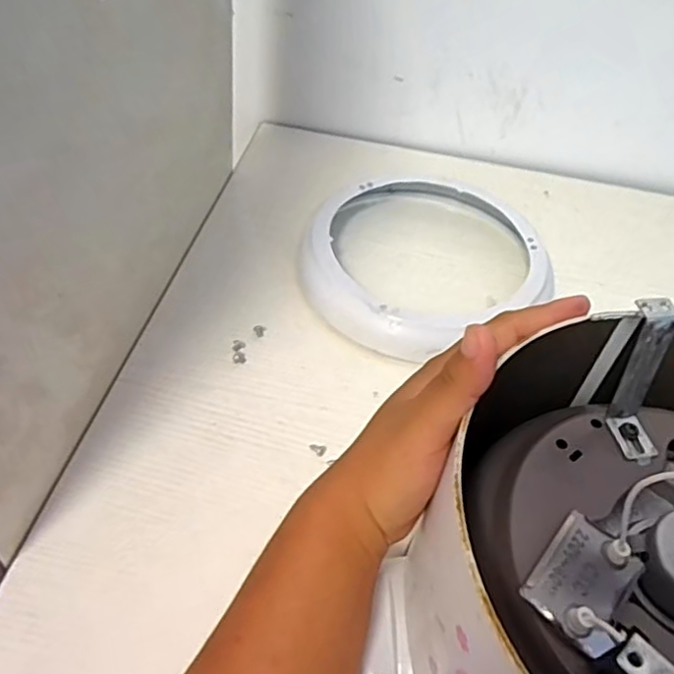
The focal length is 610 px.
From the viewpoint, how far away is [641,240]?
574 millimetres

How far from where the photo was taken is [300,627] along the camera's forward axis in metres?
0.240

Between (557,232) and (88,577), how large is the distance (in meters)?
0.478

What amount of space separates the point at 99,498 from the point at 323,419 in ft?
0.471

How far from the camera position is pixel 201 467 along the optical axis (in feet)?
1.229

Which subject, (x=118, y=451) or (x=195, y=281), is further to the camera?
(x=195, y=281)

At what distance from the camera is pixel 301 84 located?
0.624 meters

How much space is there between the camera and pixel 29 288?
0.284m

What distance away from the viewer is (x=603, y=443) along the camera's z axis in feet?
0.899

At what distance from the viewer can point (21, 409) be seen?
0.301 meters

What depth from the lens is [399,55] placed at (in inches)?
23.47

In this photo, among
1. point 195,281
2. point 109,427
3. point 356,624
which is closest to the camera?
point 356,624

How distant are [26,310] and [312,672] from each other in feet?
0.660

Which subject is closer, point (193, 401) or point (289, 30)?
point (193, 401)

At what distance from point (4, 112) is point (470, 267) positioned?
1.248ft

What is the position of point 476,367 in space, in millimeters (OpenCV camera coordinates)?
(53, 12, 233)

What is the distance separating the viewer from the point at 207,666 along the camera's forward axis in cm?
23.9

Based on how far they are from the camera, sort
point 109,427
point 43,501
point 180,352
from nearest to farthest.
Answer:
point 43,501, point 109,427, point 180,352

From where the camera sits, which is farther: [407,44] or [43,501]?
[407,44]

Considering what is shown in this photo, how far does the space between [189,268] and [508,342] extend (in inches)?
11.62

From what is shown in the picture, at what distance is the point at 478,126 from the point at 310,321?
0.309 metres

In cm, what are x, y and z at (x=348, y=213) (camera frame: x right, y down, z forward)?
(1.0, -11.2, 55.9)

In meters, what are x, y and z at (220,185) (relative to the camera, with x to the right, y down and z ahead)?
(-0.108, -0.140, 0.568)
